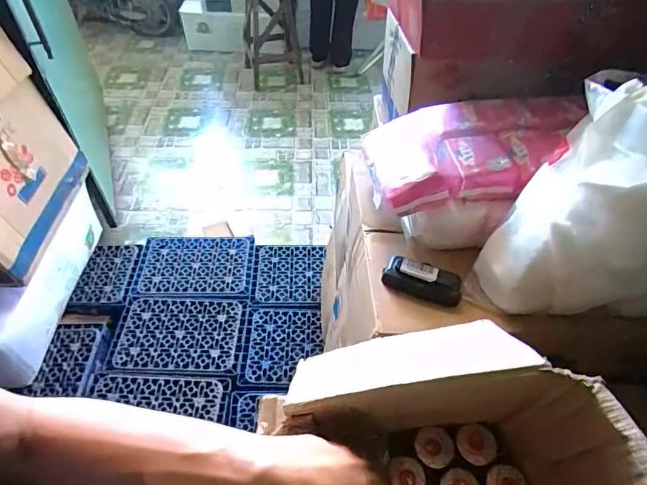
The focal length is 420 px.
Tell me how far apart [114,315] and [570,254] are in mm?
1577

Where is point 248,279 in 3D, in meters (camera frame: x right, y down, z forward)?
(-0.303, 0.149, 1.715)

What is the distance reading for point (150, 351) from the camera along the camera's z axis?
59.35 inches

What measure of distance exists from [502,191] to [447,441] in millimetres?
352

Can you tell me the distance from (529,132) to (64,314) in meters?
1.653

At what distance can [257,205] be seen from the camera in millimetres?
2142

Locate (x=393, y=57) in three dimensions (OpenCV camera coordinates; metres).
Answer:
(0.153, -0.407, 0.927)

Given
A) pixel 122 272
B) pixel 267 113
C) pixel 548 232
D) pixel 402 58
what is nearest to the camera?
pixel 548 232

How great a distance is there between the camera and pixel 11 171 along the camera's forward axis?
1.304 meters

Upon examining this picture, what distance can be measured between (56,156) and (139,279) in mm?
543

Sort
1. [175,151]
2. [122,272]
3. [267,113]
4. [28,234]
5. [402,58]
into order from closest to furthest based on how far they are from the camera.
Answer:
[402,58], [28,234], [122,272], [175,151], [267,113]

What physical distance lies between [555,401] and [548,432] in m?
0.038

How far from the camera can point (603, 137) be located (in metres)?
0.446

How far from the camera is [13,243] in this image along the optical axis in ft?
4.128

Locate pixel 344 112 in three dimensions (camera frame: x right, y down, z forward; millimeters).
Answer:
(138, -850, 2758)

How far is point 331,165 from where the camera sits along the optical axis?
2.406 meters

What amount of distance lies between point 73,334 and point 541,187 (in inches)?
63.33

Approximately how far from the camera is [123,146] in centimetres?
247.1

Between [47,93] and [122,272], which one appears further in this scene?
[122,272]

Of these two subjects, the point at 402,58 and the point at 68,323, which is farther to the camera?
the point at 68,323

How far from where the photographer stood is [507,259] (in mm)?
541

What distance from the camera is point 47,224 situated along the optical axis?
1414 mm

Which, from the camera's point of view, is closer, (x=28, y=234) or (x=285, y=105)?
(x=28, y=234)
